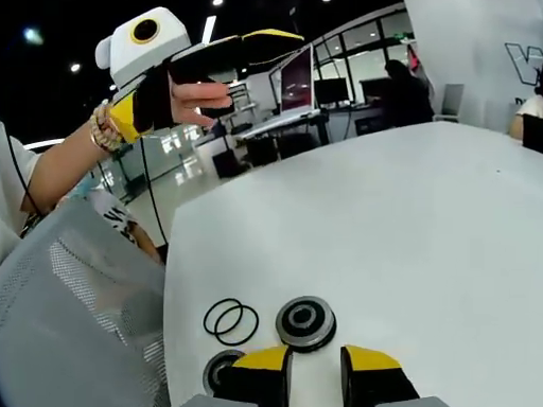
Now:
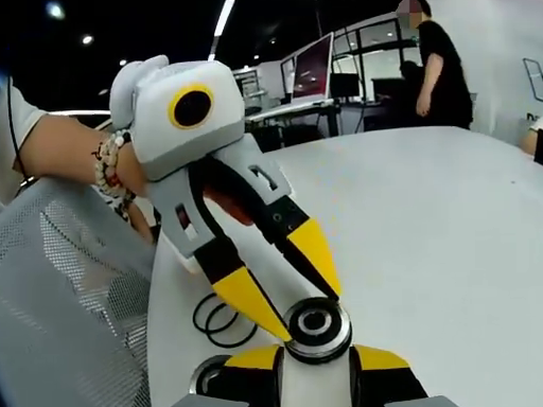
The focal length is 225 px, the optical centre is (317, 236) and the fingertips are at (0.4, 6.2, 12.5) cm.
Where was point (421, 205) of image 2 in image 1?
[405, 204]
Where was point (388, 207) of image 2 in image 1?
[374, 210]
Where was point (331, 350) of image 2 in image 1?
[317, 339]
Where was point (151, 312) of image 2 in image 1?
[165, 319]
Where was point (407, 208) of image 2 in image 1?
[392, 209]
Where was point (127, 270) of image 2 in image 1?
[140, 288]
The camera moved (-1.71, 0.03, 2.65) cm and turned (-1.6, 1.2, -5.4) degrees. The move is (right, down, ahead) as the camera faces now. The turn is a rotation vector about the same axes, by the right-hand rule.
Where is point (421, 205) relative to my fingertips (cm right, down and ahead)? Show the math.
In image 1: (405, 204)
Lens distortion: too large to triangulate
Estimated depth ≈ 26.0 cm
Right of the camera ≈ 13.2 cm
Down from the camera ≈ -3.9 cm
From the fingertips = (right, down, depth) - fingertips = (13.2, -3.9, 26.0) - (0.4, 6.2, 12.5) = (12.8, -10.1, 13.5) cm
Between the fingers? no
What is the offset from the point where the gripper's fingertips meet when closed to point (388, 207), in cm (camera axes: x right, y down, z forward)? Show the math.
In image 1: (374, 210)
Lens distortion: too large to triangulate
Estimated depth ≈ 26.2 cm
Right of the camera ≈ 8.7 cm
Down from the camera ≈ -3.5 cm
From the fingertips = (right, down, depth) - fingertips = (8.7, -3.5, 26.2) - (0.4, 6.2, 12.5) = (8.3, -9.7, 13.7) cm
Between the fingers? no
